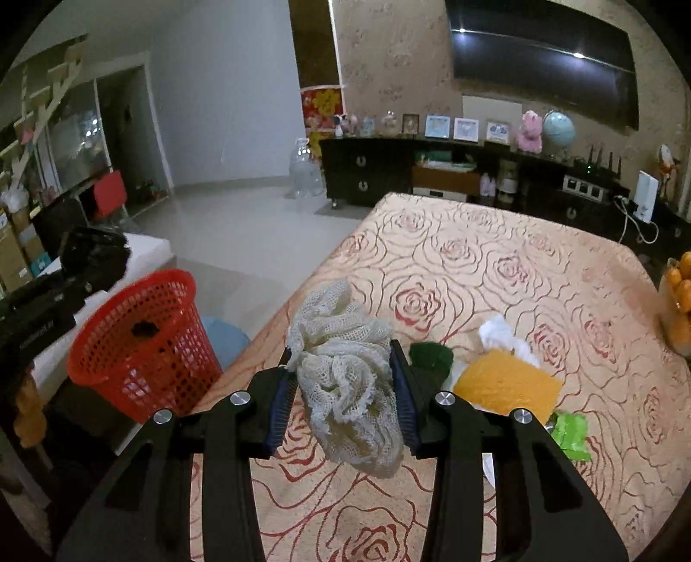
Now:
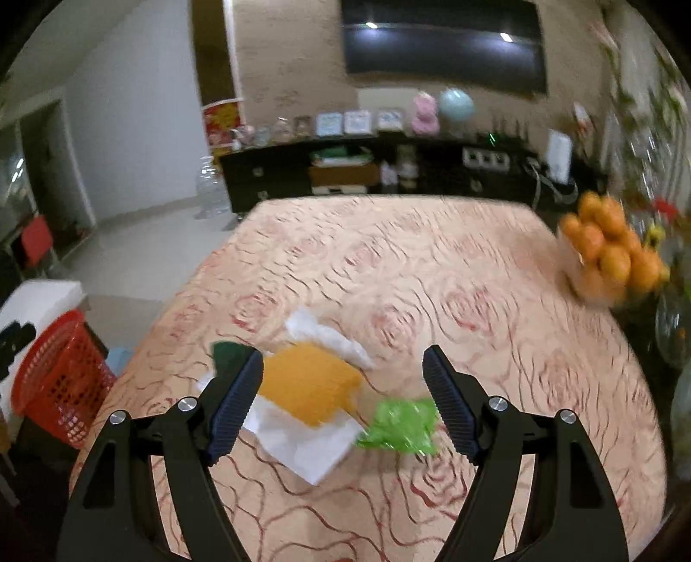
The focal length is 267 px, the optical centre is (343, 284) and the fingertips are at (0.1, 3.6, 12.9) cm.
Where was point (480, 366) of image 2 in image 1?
[609, 390]
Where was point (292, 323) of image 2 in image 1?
[485, 330]
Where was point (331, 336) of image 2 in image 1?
[525, 348]
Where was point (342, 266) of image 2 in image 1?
[495, 276]
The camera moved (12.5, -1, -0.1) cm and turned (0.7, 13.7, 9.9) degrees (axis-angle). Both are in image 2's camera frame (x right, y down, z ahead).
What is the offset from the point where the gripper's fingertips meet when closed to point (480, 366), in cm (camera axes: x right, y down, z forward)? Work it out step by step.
Same point in image 1: (609, 390)
Lens distortion: too large to triangulate
Depth ≈ 22.0 cm
Right of the camera ≈ 12.9 cm
Down from the camera ≈ 7.8 cm
Offset = (right, down, depth) − fingertips = (12.9, 7.8, 22.0) − (0.1, 3.6, 12.9) = (12.8, 4.2, 9.1) cm
Would closing now pinch that exact spot? no
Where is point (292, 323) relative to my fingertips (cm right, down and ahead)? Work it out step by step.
Same point in image 1: (485, 330)
Lens distortion: too large to triangulate
Depth ≈ 24.1 cm
Right of the camera = (x − centre x) × depth ÷ focal length = (292 − 343) × 24.1 ÷ 267 = -4.6 cm
Down from the camera = (y − centre y) × depth ÷ focal length = (323 − 284) × 24.1 ÷ 267 = 3.5 cm
Offset = (right, down, depth) − fingertips = (-4.6, 3.5, 24.1) − (0.1, 3.6, 12.9) = (-4.7, -0.1, 11.2) cm
Would closing now pinch that exact spot? no
